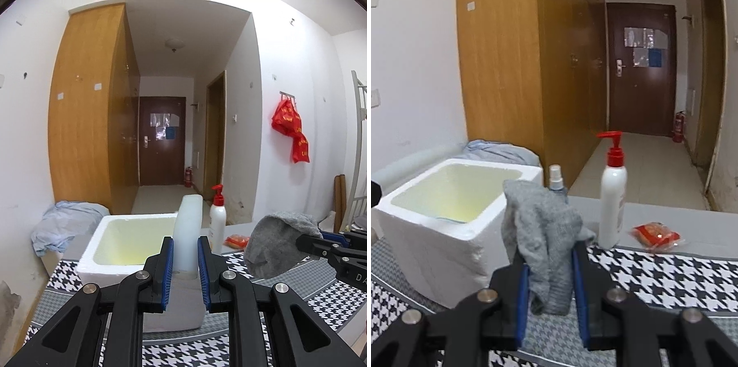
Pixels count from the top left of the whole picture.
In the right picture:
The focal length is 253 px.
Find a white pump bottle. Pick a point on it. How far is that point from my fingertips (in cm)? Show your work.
Where the fingertips would meet: at (553, 252), depth ≈ 12.9 cm
White pump bottle: at (612, 202), depth ≈ 38.6 cm
Forward = object depth − fingertip depth = 38.6 − 12.9 = 25.7 cm
Right of the fingertips ≈ 9.6 cm
Down from the fingertips ≈ -0.5 cm
Straight-line distance = √(forward² + right² + down²) = √(25.7² + 9.6² + (-0.5)²) = 27.4 cm
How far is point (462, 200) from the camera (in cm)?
41.7
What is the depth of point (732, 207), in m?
1.332
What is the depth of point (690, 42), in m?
2.619
